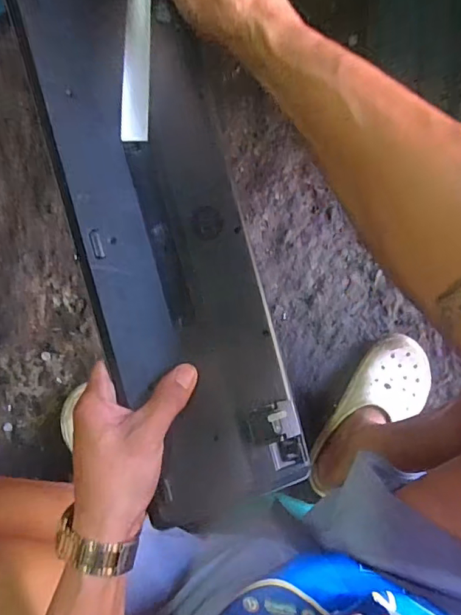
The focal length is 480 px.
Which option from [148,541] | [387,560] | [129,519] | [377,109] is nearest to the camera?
[377,109]

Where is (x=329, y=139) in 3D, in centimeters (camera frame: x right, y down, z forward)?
(5.9, -9.8, 30.5)

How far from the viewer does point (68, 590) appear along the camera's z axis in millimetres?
297

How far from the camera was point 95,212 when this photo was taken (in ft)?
1.170

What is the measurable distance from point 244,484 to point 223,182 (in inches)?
9.28

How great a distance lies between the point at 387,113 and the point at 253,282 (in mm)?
152

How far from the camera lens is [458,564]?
0.373 meters

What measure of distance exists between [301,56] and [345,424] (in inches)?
18.88

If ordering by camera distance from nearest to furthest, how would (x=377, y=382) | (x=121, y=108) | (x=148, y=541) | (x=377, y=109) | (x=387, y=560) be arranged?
(x=377, y=109)
(x=121, y=108)
(x=387, y=560)
(x=148, y=541)
(x=377, y=382)

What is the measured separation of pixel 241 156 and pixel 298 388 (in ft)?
1.203

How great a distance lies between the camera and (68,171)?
35.3 cm

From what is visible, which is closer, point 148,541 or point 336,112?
point 336,112

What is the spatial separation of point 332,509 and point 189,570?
168 millimetres

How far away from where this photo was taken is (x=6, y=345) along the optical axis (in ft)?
2.418

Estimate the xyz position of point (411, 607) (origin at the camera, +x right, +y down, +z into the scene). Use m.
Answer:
(0.143, 0.237, 0.357)

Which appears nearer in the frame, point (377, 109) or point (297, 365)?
point (377, 109)

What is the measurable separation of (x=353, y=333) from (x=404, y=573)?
0.403m

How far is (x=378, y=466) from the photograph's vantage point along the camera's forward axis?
52.1 centimetres

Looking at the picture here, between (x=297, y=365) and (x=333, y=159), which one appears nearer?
(x=333, y=159)

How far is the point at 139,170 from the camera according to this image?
14.83 inches

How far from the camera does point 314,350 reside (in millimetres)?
748

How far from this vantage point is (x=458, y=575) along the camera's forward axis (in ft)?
1.211

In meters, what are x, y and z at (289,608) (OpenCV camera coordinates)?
(0.046, 0.236, 0.352)
